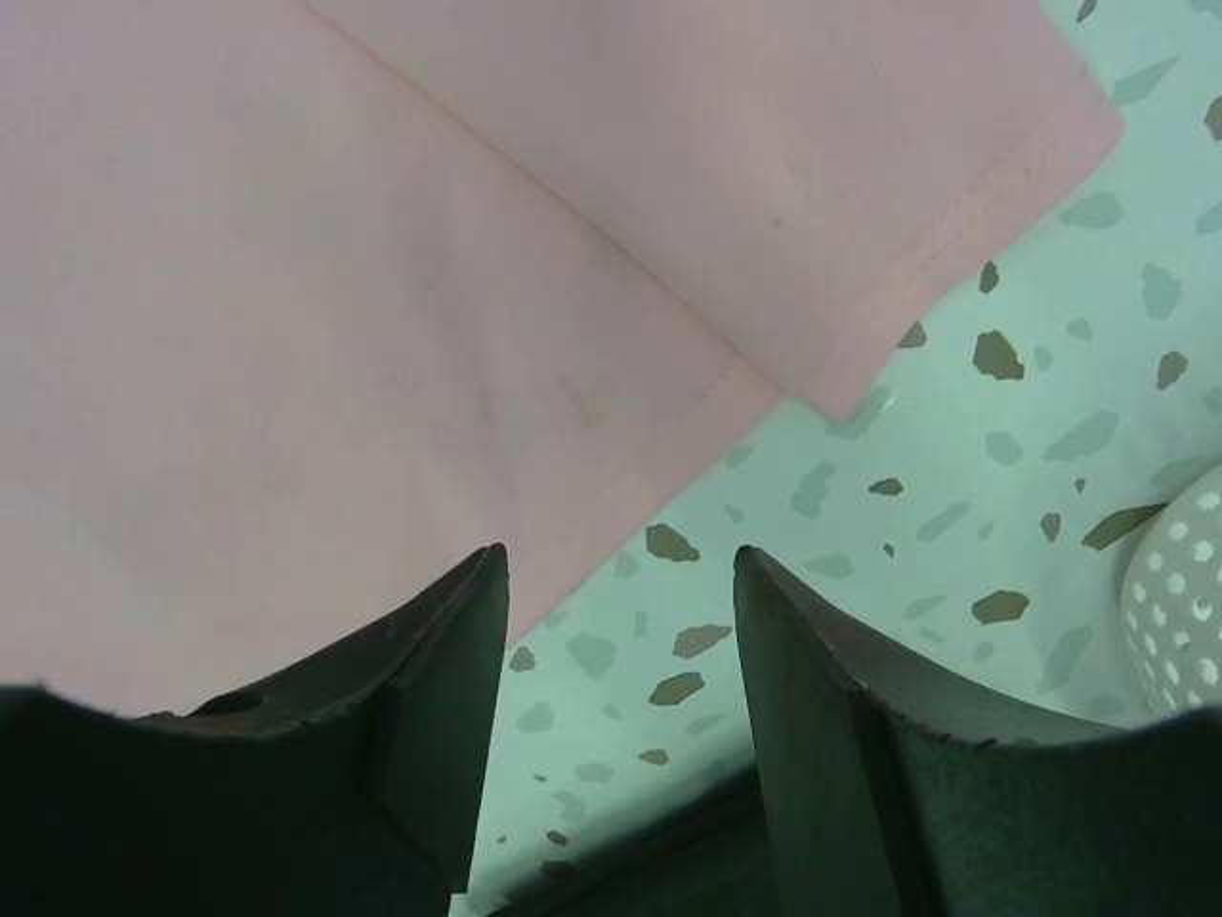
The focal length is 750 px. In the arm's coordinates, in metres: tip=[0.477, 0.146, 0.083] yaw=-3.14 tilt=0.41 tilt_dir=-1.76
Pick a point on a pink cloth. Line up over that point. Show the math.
Pink cloth: pixel (319, 354)
Where the gripper would land: (600, 421)
Offset right in the image: about -0.073 m
Offset up in the image: about 0.021 m
Image right, in the arm's axes = (cos(yaw), sin(yaw)) = (cos(-3.14), sin(-3.14)) = (-1.000, -0.002)
Image up, in the arm's axes = (-sin(yaw), cos(yaw)) = (0.002, -1.000)
Move = offset right * image right + offset up * image up = -0.073 * (-1.000, -0.002) + 0.021 * (0.002, -1.000) = (0.073, -0.021) m
New position = tip + move = (0.477, 0.146) + (0.073, -0.021) = (0.550, 0.125) m
Distance to move = sqrt(0.073^2 + (-0.021)^2) = 0.076 m
Lined up before the move (within 0.02 m)? 0.076 >= 0.02, so no
